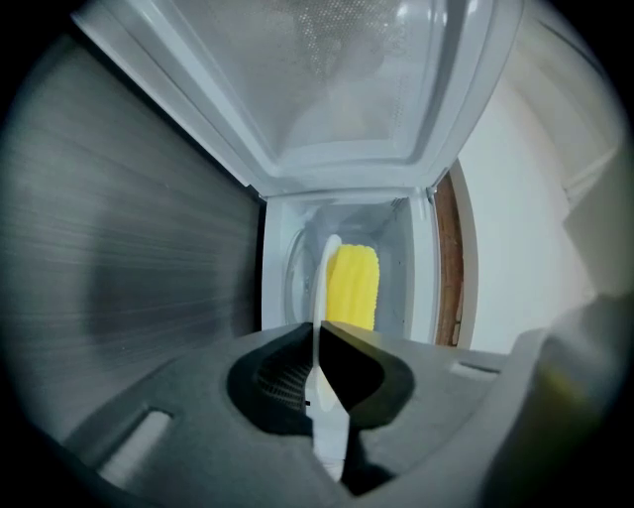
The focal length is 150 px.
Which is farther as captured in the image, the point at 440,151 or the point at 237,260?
the point at 237,260

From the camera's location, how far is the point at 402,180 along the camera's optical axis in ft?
0.499

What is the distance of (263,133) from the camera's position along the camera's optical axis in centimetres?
11.0

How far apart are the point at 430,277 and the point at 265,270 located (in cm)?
21.9

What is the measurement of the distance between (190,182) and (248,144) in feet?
0.215

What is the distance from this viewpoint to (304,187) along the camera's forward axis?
7.33 inches

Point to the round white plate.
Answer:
(321, 283)

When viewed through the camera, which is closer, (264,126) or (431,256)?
(264,126)

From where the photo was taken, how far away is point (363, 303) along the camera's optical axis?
5.41 inches

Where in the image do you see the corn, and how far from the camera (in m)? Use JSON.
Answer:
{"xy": [353, 288], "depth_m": 0.137}

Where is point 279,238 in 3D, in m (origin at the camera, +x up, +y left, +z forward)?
(0.021, 0.053, 0.209)

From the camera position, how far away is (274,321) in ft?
0.650

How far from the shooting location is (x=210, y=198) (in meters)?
0.135

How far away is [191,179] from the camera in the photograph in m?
0.109

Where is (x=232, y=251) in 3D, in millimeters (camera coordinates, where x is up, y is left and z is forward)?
(2, 104, 170)

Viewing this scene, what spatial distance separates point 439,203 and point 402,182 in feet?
2.172

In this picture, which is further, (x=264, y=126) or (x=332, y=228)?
(x=332, y=228)

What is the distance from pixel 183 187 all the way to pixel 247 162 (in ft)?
0.227

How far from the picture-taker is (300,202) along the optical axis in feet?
0.719
